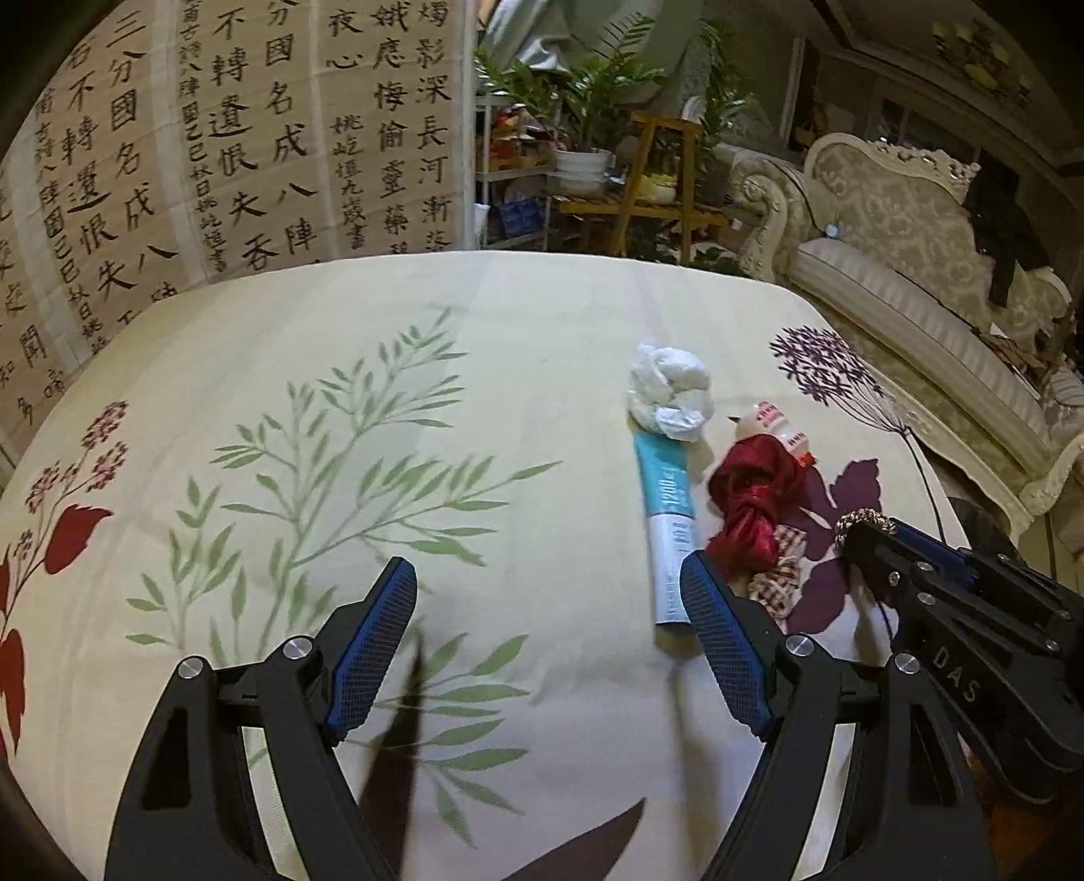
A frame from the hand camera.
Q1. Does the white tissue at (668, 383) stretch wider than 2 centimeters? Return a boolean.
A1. True

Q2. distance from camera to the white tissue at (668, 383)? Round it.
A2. It's 0.18 meters away.

